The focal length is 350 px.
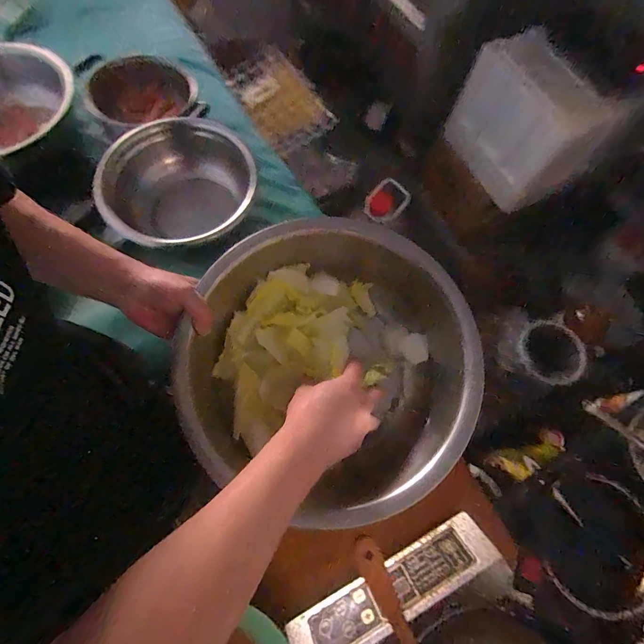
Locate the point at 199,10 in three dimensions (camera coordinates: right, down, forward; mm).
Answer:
(-554, -1414, 1597)

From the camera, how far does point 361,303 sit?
48.9 cm

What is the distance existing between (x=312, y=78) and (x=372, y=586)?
159.6 centimetres

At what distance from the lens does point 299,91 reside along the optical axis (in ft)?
4.37

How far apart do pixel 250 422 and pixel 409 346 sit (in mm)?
228

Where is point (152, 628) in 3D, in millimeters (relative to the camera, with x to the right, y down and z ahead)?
(-116, 210, 242)

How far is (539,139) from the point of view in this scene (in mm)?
1088

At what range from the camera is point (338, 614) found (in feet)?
1.79

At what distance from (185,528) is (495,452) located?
89.6 centimetres

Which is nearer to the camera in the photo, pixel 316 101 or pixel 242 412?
pixel 242 412

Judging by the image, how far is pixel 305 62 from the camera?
135.1 centimetres

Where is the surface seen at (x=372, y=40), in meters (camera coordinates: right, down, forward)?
(0.151, -0.846, 1.059)

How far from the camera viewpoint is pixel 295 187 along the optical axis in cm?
87.1

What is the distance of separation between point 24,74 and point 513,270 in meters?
1.52

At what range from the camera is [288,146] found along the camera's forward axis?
52.35 inches

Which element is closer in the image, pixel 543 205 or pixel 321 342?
pixel 321 342

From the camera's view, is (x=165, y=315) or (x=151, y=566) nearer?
(x=151, y=566)

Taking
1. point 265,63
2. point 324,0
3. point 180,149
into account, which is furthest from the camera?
point 265,63

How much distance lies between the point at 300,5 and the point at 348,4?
0.892 ft

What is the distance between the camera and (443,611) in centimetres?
52.2

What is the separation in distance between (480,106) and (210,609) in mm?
1304

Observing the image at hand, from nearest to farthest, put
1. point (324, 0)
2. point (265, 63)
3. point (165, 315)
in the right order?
point (165, 315), point (324, 0), point (265, 63)

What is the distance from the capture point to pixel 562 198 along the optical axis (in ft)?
3.74
